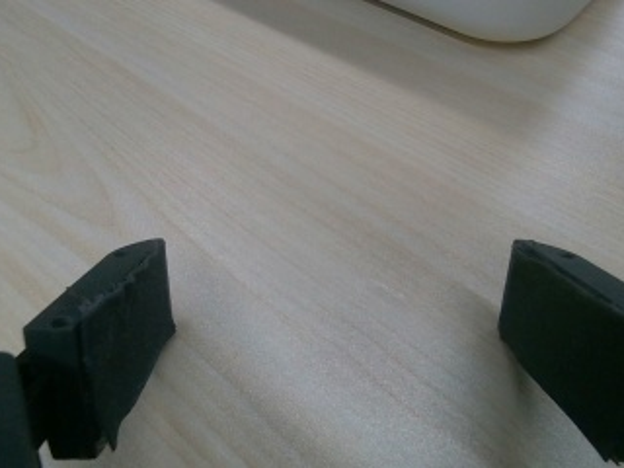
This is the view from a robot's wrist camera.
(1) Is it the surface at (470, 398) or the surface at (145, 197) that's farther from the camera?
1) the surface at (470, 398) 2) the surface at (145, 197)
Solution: 2)
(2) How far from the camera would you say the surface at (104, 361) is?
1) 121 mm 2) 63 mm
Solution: 2)
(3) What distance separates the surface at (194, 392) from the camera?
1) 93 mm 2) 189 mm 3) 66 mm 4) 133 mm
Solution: 1)
